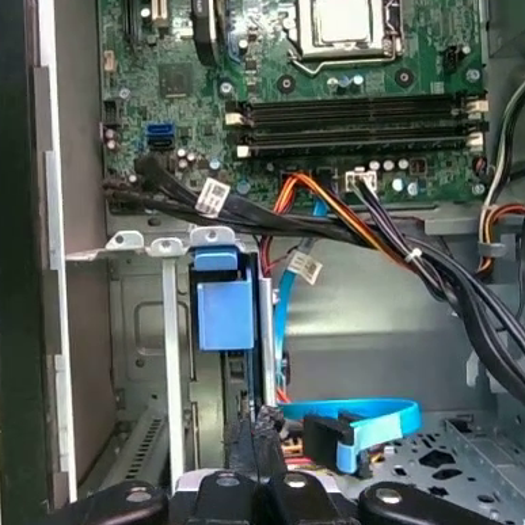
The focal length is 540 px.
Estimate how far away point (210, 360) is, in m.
0.213
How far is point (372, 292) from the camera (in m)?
0.362
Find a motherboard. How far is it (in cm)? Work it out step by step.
Pixel: (282, 37)
Edge pixels: (102, 52), (482, 52)
Span in pixels = 482 − 102 = 380 px
Actual span ≈ 24.4 cm
Depth = focal length × actual span / span in pixels = 540 × 24.4 / 380 = 34.7 cm
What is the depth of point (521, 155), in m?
0.346
